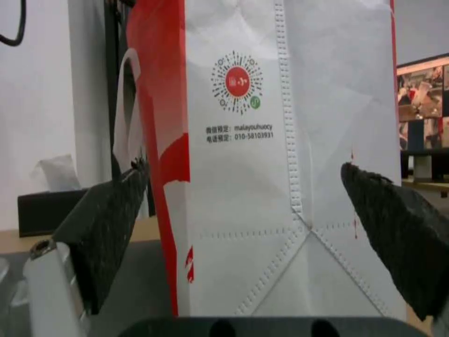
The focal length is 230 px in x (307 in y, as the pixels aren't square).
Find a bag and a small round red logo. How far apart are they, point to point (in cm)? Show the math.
Bag: pixel (262, 94), depth ≈ 20.1 cm
Small round red logo: pixel (237, 77), depth ≈ 20.2 cm
Difference across the image ≈ 2.4 cm
Depth difference = 20.2 - 20.1 = 0.1 cm
Total distance = sqrt(difference across the image^2 + depth difference^2) = sqrt(2.4^2 + 0.1^2) = 2.4 cm
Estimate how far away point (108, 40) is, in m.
0.918
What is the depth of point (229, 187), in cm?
19.1
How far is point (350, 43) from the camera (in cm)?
20.8
